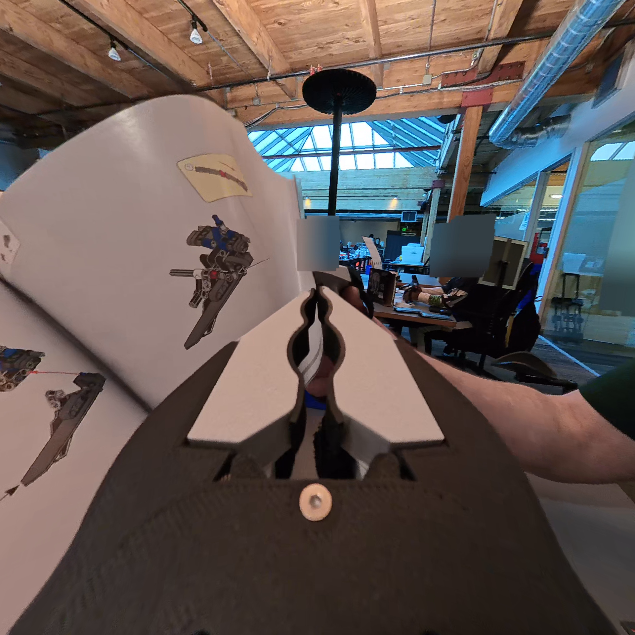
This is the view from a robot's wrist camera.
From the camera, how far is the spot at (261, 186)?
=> Around 16.6 centimetres
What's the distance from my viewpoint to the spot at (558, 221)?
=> Around 352.7 centimetres
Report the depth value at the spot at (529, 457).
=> Around 32.7 centimetres
